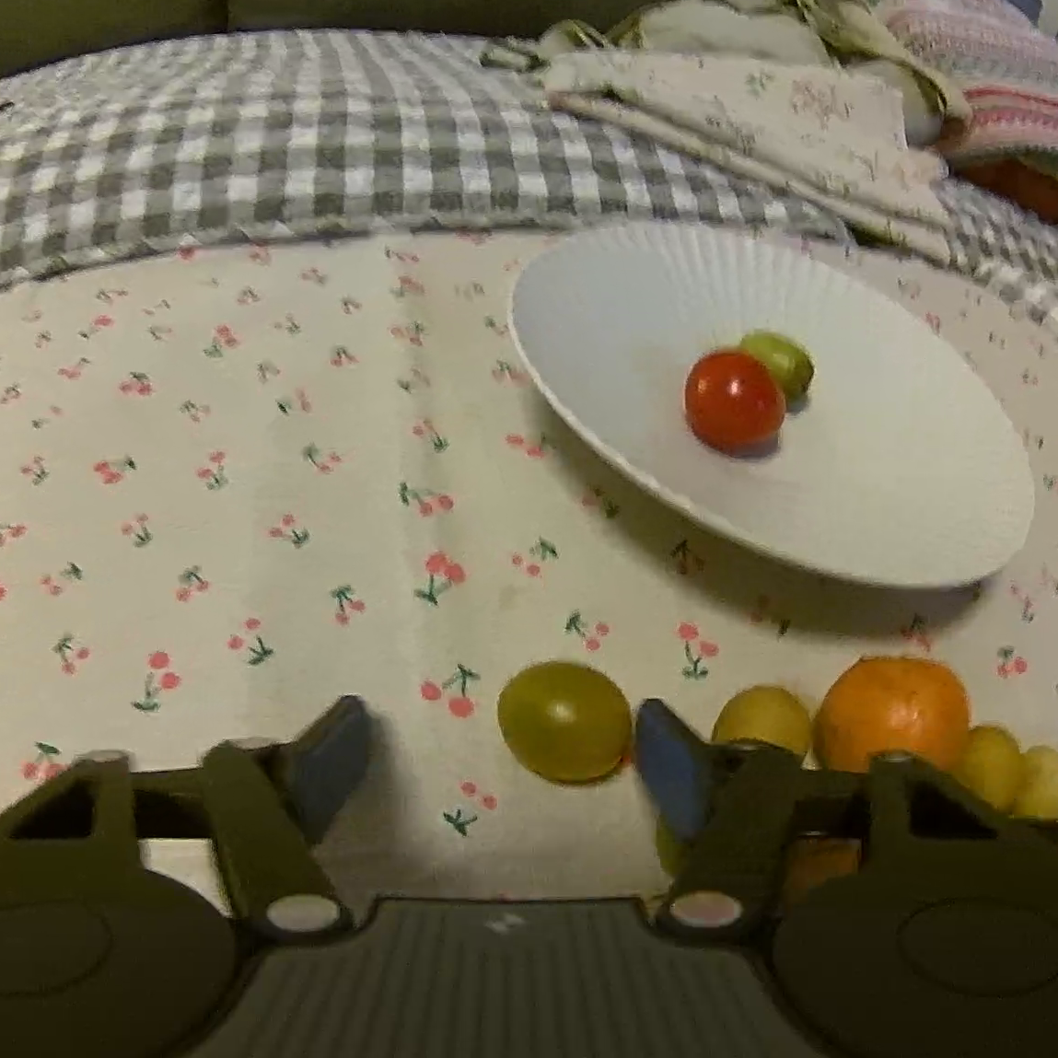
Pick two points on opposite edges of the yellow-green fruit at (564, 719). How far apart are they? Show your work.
Physical size: about 3.0 cm
Opposite edges: (564, 661), (564, 784)
Apparent size = 784 - 661 = 123 px
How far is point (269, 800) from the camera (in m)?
0.08
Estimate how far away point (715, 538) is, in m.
0.22
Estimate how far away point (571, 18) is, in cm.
63.1
